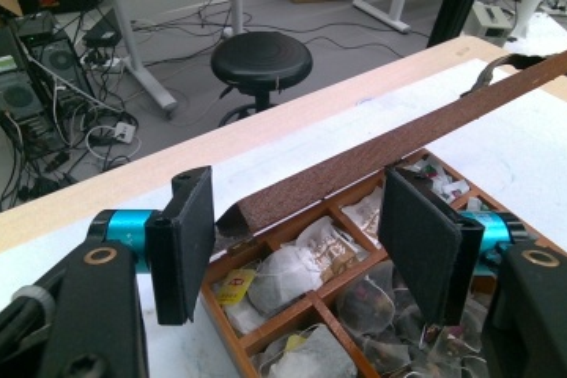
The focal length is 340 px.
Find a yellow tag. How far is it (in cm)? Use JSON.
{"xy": [232, 292], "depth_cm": 25.3}
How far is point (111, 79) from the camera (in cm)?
173.6
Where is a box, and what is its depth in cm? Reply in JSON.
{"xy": [312, 311], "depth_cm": 23.9}
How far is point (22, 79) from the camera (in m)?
1.164
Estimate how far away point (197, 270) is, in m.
0.092
